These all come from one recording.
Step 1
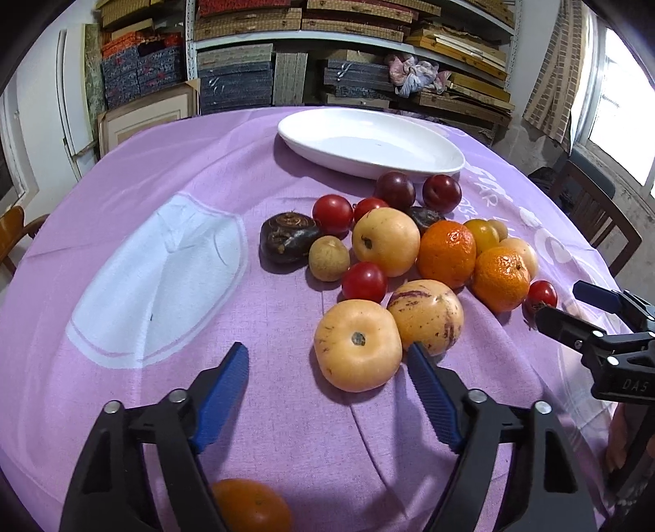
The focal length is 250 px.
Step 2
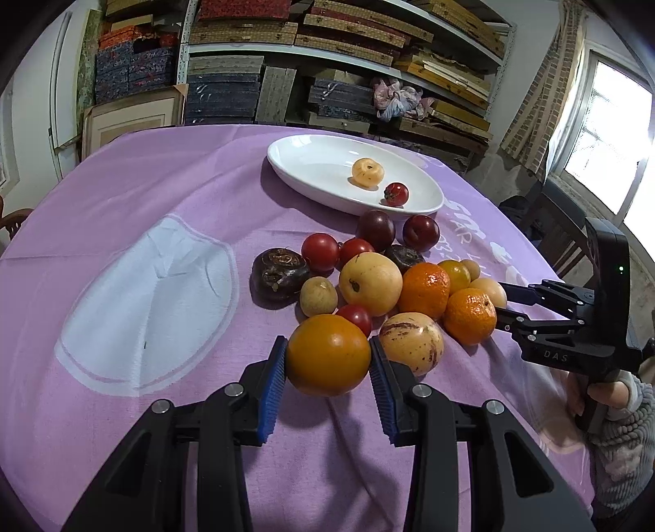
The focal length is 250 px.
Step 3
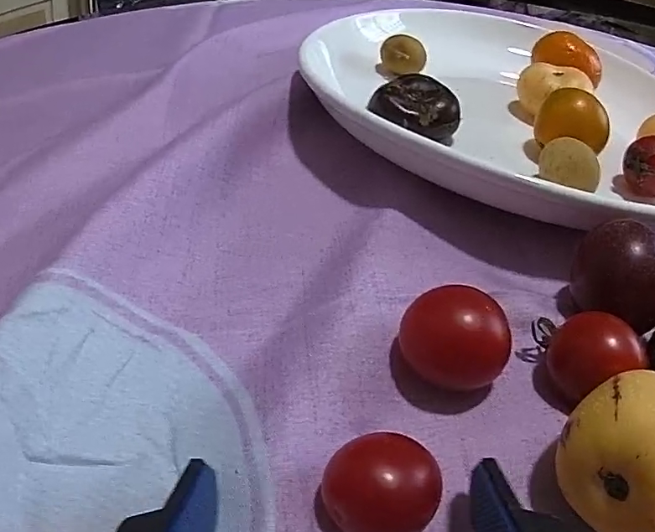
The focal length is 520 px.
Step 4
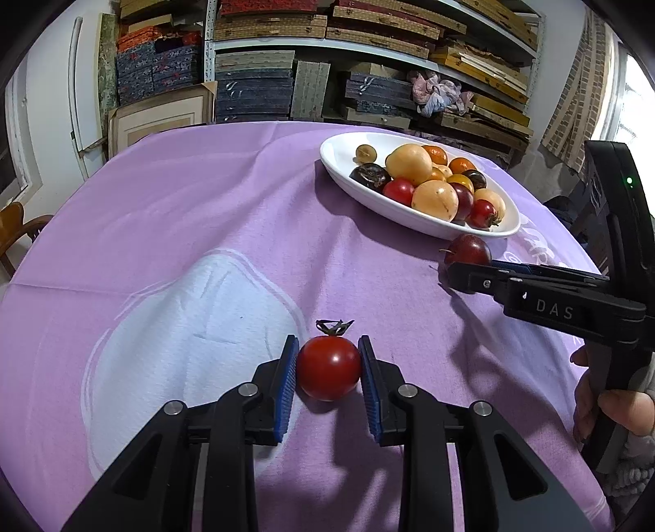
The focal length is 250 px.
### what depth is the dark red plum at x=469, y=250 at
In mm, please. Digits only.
164

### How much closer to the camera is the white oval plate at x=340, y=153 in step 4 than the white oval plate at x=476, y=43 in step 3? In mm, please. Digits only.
52

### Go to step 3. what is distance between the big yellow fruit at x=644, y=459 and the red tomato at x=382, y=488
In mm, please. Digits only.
60

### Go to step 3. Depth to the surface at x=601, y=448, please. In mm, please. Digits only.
102

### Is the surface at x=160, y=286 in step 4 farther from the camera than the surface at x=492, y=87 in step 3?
no

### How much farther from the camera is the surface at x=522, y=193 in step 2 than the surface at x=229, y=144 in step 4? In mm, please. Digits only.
829

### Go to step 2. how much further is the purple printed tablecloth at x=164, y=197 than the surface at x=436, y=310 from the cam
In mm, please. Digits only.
74

